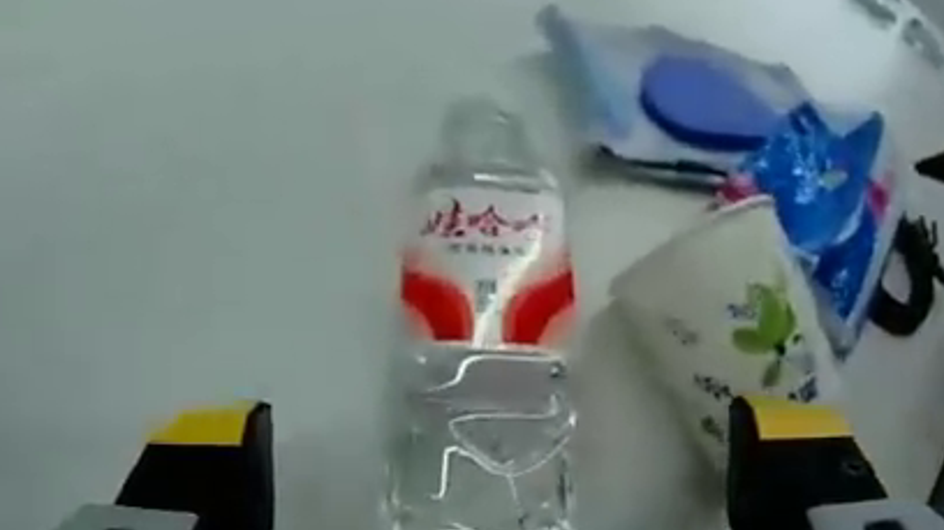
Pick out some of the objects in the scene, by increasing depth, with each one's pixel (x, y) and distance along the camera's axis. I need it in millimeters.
- white paper cup: [720, 311]; 133 mm
- blue plastic wrapper: [829, 188]; 217 mm
- blue white wipes package: [665, 107]; 254 mm

